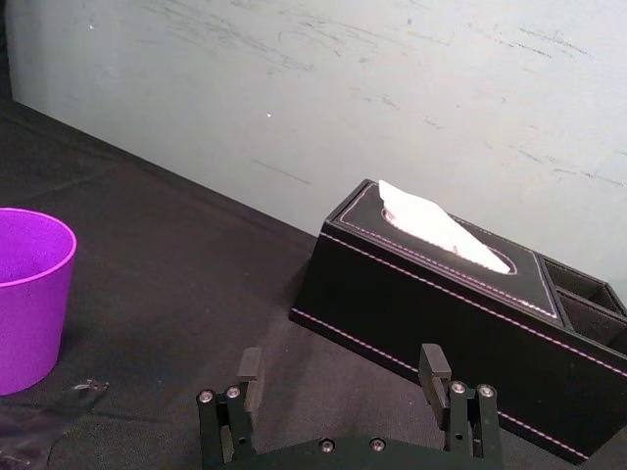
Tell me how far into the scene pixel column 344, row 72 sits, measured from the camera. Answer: 23.9 inches
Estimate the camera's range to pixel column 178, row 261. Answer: 13.1 inches
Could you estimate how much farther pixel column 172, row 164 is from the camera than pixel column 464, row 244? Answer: 19.5 inches
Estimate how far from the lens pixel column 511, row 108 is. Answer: 21.5 inches
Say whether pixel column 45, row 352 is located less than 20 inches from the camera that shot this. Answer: Yes
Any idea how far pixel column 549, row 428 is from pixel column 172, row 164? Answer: 29.5 inches
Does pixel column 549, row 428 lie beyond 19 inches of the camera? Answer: No
